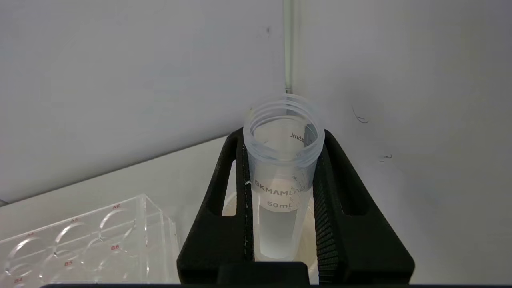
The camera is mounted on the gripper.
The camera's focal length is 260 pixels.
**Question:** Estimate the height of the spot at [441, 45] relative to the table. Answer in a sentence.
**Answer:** Its height is 18.7 centimetres.

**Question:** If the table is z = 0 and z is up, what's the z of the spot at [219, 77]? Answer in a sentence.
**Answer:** Its height is 8.7 centimetres.

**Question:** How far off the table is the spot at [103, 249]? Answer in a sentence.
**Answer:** Its height is 5.0 centimetres.

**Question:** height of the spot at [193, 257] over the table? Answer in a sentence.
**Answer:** It's 17.0 centimetres up.

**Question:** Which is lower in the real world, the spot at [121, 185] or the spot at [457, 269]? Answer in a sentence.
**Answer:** It's the spot at [121, 185].

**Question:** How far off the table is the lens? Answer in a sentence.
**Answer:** The camera is at 26.2 centimetres.

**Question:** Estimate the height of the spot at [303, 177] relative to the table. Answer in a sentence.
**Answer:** Its height is 14.1 centimetres.

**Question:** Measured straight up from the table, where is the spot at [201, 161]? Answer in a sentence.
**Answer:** Its height is 0.0 centimetres.

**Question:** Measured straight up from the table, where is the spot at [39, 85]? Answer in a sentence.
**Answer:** It's 13.5 centimetres up.

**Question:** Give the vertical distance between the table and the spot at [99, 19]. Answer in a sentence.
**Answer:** It's 17.8 centimetres up.

